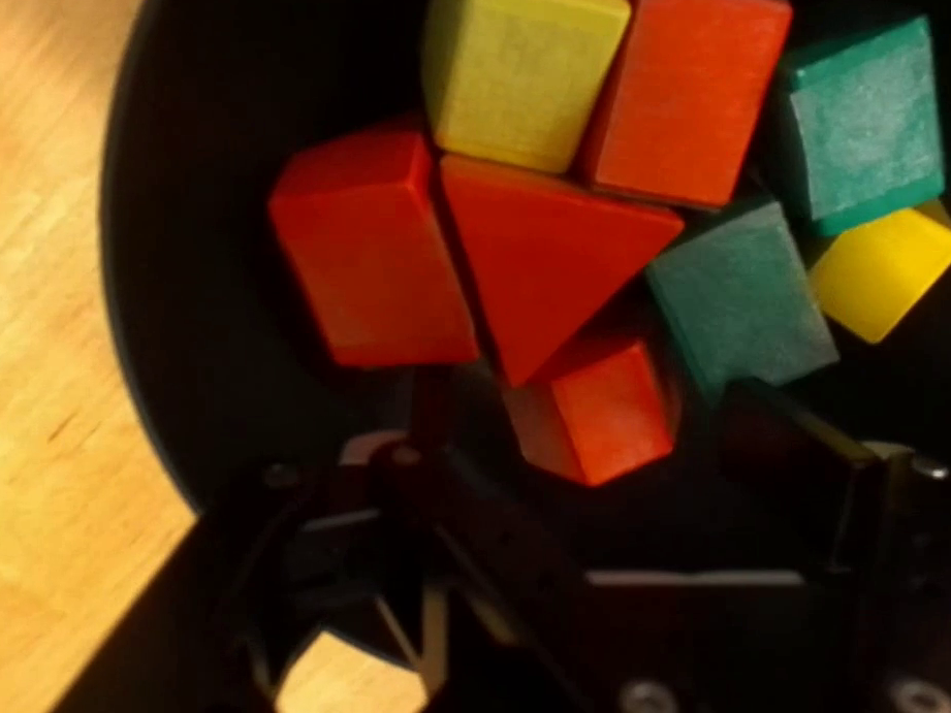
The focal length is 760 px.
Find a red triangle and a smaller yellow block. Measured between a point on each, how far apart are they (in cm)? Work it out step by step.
Red triangle: pixel (549, 254), depth ≈ 13.5 cm
Smaller yellow block: pixel (885, 270), depth ≈ 14.7 cm
Difference in the image plane ≈ 6.7 cm
Depth difference = 14.7 − 13.5 = 1.2 cm
Distance = √(difference in the image plane² + depth difference²) = √(6.7² + 1.2²) = 6.8 cm
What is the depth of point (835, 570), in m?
0.13
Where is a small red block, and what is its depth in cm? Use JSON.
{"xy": [611, 415], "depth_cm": 15.1}
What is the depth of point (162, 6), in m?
0.10
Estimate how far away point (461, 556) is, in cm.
9.0
